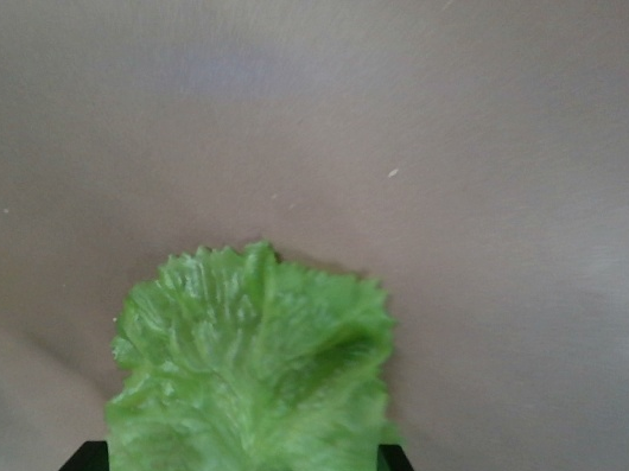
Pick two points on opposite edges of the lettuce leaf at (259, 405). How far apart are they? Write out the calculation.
True span ≈ 10.6 cm
Edge pixels: (107, 407), (386, 404)
Apparent span = √((386 - 107)² + (407 - 404)²) = 279 px
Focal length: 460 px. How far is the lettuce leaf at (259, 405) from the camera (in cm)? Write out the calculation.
Distance = focal length · true span / apparent span = 460 · 10.6 / 279 = 17.5 cm
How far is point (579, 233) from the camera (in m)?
0.146
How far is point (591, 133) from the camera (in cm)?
13.9
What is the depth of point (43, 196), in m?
0.180
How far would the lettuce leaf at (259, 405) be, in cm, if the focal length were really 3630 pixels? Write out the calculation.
Distance = focal length · true span / apparent span = 3630 · 10.6 / 279 = 137.9 cm
